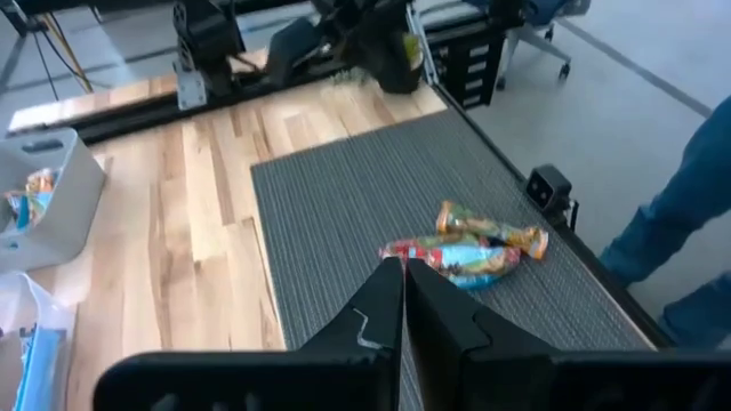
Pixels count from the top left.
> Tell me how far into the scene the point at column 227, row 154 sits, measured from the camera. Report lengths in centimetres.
approximately 60.9 cm
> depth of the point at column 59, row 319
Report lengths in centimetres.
approximately 42.6 cm
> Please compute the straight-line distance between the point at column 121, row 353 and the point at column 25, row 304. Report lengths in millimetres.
approximately 166 mm
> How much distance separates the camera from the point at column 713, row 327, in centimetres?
approximately 99.8 cm
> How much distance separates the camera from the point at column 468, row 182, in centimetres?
approximately 53.2 cm
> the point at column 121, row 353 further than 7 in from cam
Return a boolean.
true
